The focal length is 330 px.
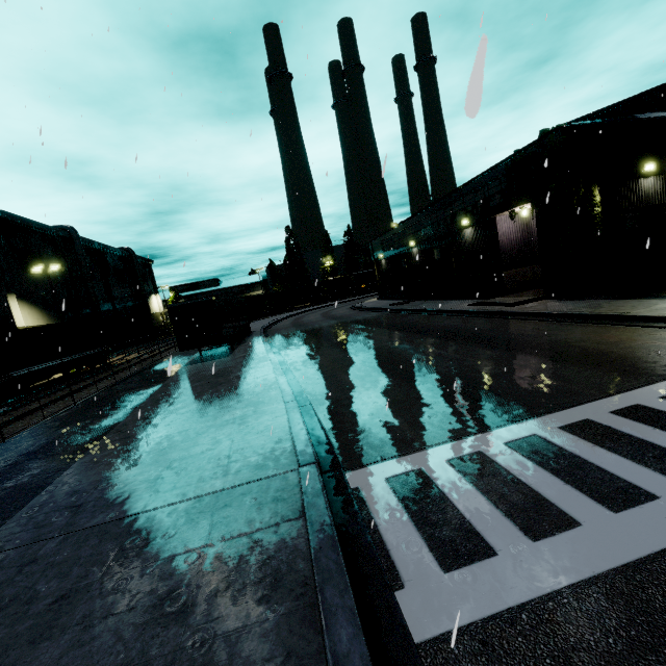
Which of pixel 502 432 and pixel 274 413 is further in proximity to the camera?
pixel 274 413

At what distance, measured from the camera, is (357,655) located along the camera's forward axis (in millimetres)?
2580

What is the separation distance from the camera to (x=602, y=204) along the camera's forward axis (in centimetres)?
1582

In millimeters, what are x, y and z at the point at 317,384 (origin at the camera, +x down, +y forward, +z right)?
(1747, 11297, -512)

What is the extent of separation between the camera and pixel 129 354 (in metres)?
34.9

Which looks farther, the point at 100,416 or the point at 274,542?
the point at 100,416

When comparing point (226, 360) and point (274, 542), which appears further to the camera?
point (226, 360)

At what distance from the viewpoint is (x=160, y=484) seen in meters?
5.95

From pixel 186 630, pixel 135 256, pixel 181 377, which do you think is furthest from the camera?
pixel 135 256

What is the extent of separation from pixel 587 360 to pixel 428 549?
294 inches

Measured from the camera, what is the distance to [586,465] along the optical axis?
464 cm

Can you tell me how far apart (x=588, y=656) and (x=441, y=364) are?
333 inches

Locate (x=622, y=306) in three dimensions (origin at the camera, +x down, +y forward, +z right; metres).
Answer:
(-1.01, 12.63, 10.99)

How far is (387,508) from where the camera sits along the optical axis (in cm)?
458

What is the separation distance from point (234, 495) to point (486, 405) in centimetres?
529

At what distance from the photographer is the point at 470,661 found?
8.67ft

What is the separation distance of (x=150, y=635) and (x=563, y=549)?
13.6ft

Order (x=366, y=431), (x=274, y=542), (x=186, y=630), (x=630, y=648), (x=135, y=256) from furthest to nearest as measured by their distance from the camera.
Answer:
(x=135, y=256)
(x=366, y=431)
(x=274, y=542)
(x=186, y=630)
(x=630, y=648)

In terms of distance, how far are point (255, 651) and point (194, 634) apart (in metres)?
0.68

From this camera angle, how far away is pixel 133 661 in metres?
2.90

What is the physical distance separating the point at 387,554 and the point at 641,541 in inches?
101

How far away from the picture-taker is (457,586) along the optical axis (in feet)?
10.8

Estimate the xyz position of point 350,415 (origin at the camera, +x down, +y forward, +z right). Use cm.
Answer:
(200, 805, 41)
